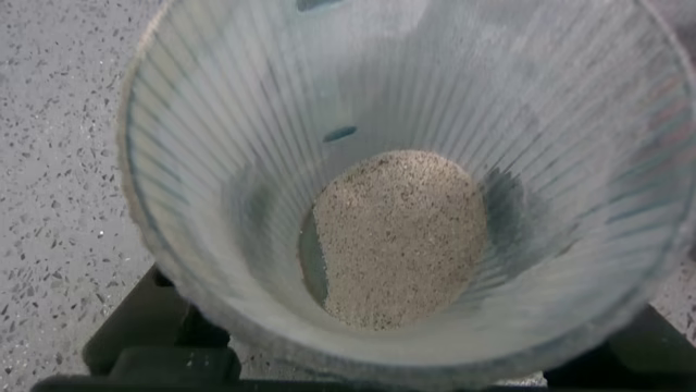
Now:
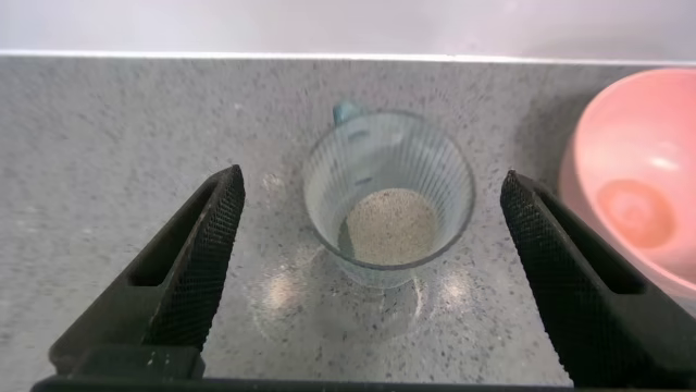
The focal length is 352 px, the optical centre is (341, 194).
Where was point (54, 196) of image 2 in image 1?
out of view
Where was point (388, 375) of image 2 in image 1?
out of view
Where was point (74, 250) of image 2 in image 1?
out of view
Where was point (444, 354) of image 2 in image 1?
out of view
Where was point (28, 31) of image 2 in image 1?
out of view
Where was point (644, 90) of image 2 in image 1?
out of view
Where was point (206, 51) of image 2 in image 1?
out of view
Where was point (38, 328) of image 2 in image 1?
out of view
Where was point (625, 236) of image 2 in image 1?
out of view
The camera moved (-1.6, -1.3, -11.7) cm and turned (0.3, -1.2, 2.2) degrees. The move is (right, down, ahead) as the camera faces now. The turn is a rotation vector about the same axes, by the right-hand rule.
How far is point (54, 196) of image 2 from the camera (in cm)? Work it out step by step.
In image 1: out of view, so can't triangulate
Estimated depth ≈ 30.6 cm
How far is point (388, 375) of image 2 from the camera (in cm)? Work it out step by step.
In image 1: out of view, so can't triangulate
Estimated depth ≈ 23.2 cm
